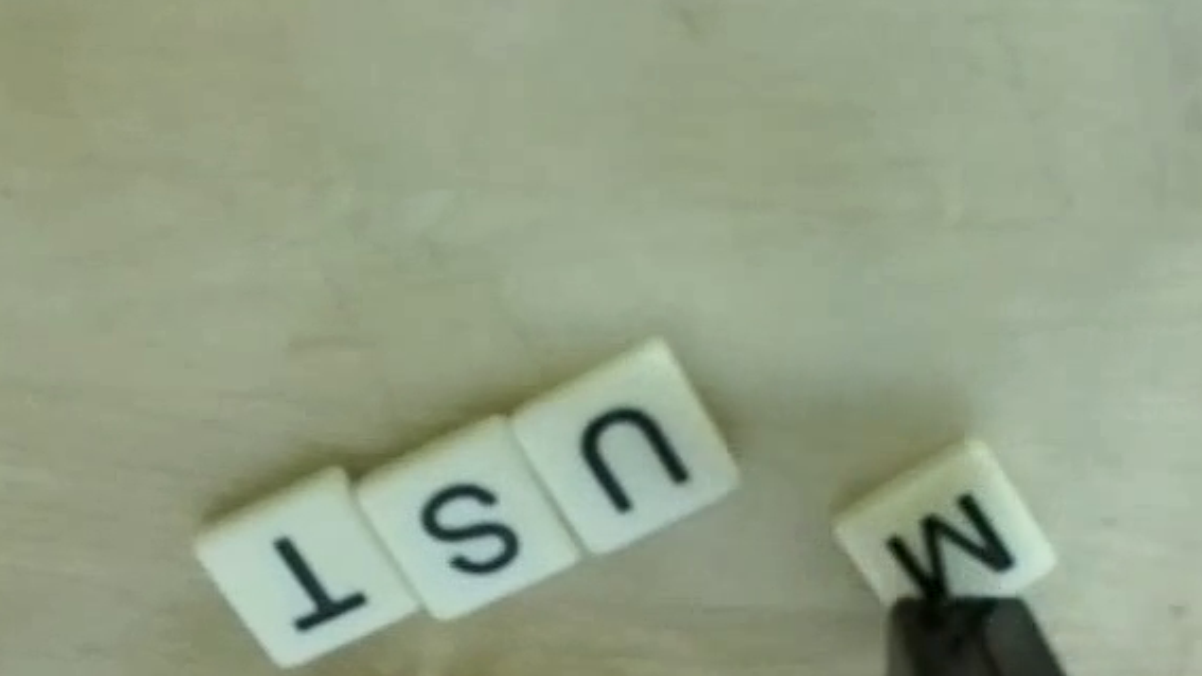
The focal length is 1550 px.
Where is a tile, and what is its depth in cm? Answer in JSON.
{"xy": [626, 450], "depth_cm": 16.5}
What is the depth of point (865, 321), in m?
0.162
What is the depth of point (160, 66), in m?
0.147
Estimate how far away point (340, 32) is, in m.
0.146
